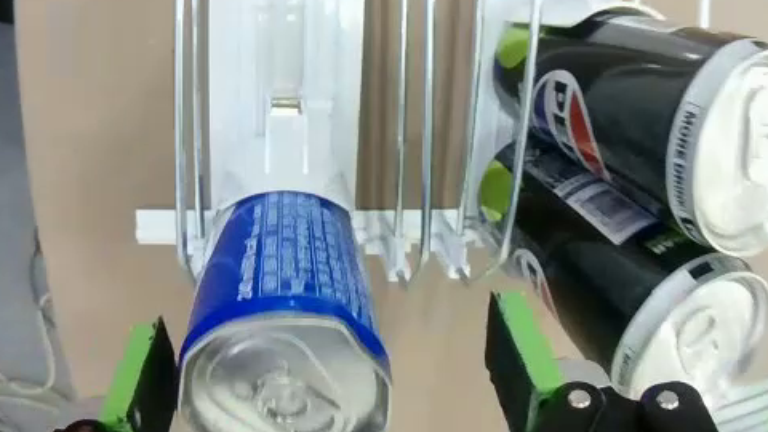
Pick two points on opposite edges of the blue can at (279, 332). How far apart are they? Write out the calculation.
True span ~ 4.3 cm
Edge pixels: (189, 332), (376, 332)
Span in the image = 376 - 189 = 187 px
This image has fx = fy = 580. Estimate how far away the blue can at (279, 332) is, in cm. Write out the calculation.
Depth = focal length * true span / span in the image = 580 * 4.3 / 187 = 13.3 cm
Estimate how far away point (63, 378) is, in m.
1.314
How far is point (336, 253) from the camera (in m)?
0.153
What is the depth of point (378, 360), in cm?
12.4
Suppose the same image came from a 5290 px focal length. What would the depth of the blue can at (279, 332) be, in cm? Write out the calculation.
Depth = focal length * true span / span in the image = 5290 * 4.3 / 187 = 121.6 cm
